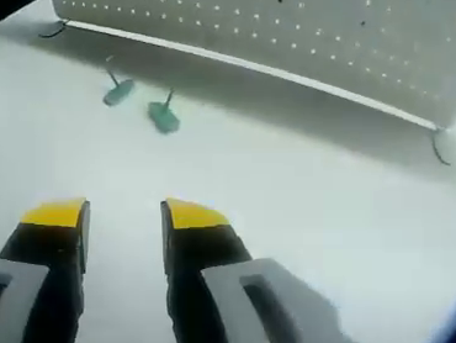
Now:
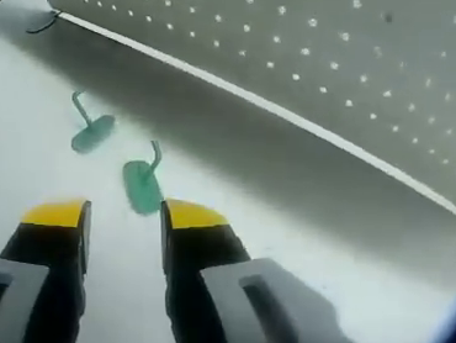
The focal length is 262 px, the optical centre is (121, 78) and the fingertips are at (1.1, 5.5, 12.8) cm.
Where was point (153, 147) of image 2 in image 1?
[168, 92]
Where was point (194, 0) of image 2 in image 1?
out of view
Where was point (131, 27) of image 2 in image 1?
[139, 24]
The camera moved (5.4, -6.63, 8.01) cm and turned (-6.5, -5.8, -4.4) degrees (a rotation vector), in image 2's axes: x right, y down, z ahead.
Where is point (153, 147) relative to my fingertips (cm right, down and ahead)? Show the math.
In image 1: (168, 92)
Lens distortion: small
Corrected for the turn = (168, 92) rotated by (6.5, 5.8, 4.4) degrees = (196, 67)
Parallax in y = 67 − 147 = -80 px
Pixels from centre = 67 − 78 = -11 px
Depth = (focal length × move down − pixels from centre × move ahead) / parallax = (262 × (-6.63) − (-11) × 8.01) / (-80) = (-1737.06 − (-88.11)) / (-80) = -1648.95 / (-80) = 20.6 cm
Right of the camera = (x − centre x) × depth / focal length = (153 − 121) × 20.6 / 262 = 2.5 cm
Down from the camera = (y − centre y) × depth / focal length = (147 − 78) × 20.6 / 262 = 5.4 cm
Offset = (right, down, depth) − fingertips = (2.5, 5.4, 20.6) − (1.1, 5.5, 12.8) = (1.4, -0.1, 7.8) cm
Would the fingertips close on that exact spot? no
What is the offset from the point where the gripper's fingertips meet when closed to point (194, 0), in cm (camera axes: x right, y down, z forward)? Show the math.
In image 1: out of view, so can't triangulate
Estimated depth ≈ 20.7 cm
Right of the camera ≈ 6.1 cm
Down from the camera ≈ -6.6 cm
Offset = (right, down, depth) − fingertips = (6.1, -6.6, 20.7) − (1.1, 5.5, 12.8) = (5.0, -12.1, 7.9) cm
Would the fingertips close on that exact spot? no
